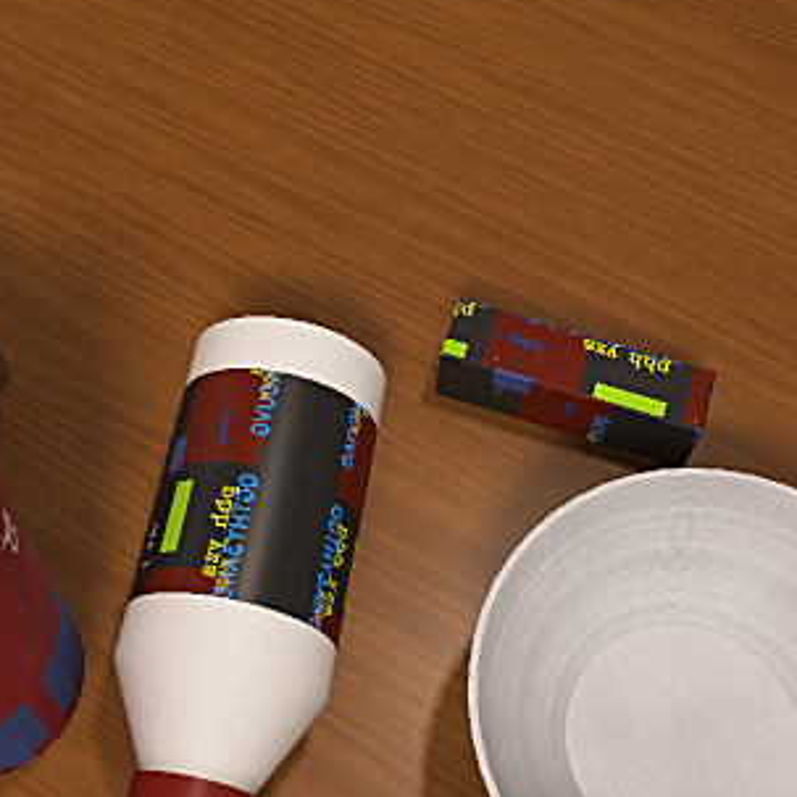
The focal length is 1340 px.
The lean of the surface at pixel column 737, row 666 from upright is 89°.
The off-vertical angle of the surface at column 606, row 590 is 38°.
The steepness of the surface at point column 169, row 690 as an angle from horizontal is 36°.
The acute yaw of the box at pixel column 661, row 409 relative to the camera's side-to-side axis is 18°.
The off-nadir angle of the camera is 27°.
